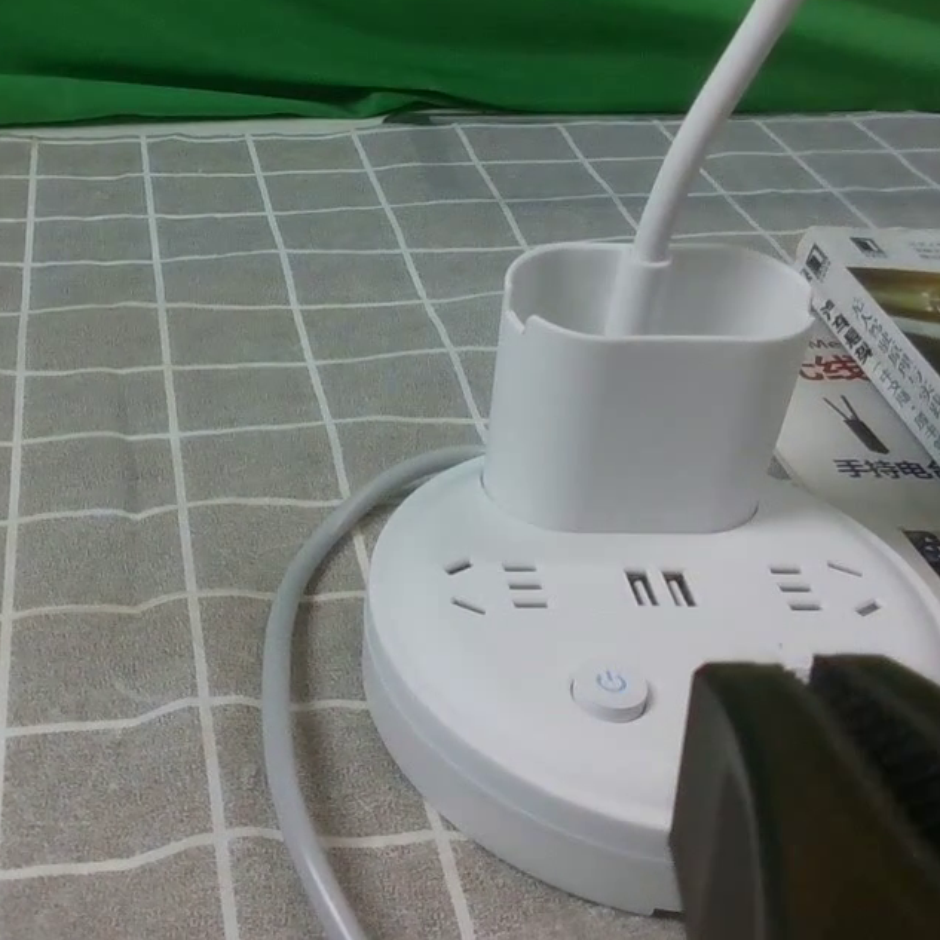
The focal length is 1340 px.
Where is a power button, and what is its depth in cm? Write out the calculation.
Position in the image: (611, 689)
Edge pixels: (576, 674), (645, 708)
Apparent size = sqrt((645 - 576)^2 + (708 - 674)^2) = 77 px
Actual size ≈ 1.5 cm
Depth = focal length * actual size / apparent size = 1340 * 1.5 / 77 = 26.1 cm
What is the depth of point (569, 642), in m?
0.295
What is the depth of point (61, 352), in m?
0.447
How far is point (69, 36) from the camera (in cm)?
61.9
